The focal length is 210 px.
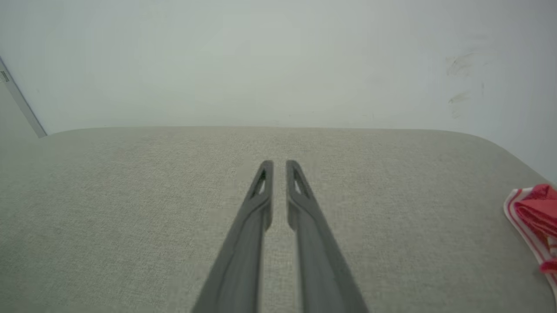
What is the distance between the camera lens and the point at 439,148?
1.188 ft

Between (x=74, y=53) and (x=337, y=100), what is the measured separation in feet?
2.754

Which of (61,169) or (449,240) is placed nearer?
(449,240)

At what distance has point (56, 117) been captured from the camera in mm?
803

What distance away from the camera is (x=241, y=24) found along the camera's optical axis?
1.764 feet

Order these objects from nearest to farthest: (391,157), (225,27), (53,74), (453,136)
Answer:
(391,157) → (453,136) → (225,27) → (53,74)

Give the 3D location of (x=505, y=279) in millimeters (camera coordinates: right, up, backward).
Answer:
(200, -109, -173)

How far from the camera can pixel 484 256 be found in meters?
0.191

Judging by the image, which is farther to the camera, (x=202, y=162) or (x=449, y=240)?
(x=202, y=162)

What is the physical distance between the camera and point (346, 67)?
550mm

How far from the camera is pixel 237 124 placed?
0.684m

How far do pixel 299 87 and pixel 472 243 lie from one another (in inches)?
19.62

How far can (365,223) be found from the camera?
0.748ft

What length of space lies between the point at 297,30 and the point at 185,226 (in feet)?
1.667

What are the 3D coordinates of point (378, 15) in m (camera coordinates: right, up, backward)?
(0.235, 0.323, -0.483)

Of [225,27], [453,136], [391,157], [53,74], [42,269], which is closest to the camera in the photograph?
[42,269]

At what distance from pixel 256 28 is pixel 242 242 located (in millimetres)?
589

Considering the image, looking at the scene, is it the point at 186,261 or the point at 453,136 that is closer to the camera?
the point at 186,261

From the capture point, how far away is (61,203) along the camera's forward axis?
0.279m

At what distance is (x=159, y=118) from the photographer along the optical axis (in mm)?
718

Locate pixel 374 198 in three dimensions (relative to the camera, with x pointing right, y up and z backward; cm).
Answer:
(11.8, -5.3, -25.9)

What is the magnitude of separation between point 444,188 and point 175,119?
2.378ft

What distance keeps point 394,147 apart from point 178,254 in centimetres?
35.4
